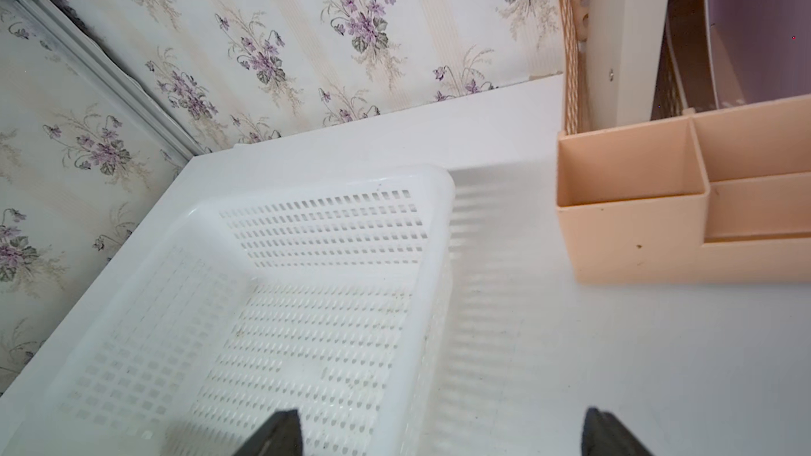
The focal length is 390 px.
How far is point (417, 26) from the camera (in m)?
0.549
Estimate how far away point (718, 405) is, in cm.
23.3
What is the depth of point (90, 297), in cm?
64.1
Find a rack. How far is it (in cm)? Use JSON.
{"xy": [714, 252], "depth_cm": 24.9}
